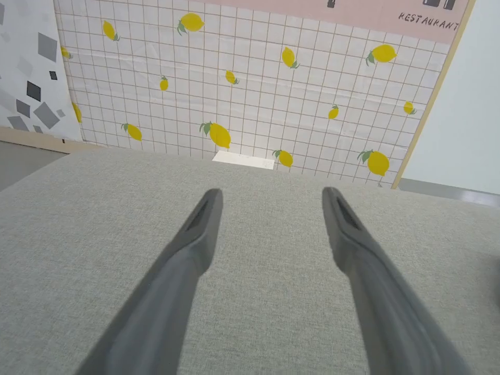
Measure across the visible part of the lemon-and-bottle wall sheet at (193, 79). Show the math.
Real span ≈ 125.3 cm
Opposite edges: (64, 61), (422, 113)
Span in the image = √((422 - 64)² + (113 - 61)²) = 362 px
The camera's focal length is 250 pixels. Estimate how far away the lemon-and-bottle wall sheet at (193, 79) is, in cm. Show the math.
Depth = focal length × real span / span in the image = 250 × 125.3 / 362 = 86.5 cm
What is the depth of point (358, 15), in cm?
72.5
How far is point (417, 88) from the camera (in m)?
0.799
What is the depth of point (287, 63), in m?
0.808
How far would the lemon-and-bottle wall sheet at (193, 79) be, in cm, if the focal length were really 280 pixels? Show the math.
Depth = focal length × real span / span in the image = 280 × 125.3 / 362 = 96.9 cm
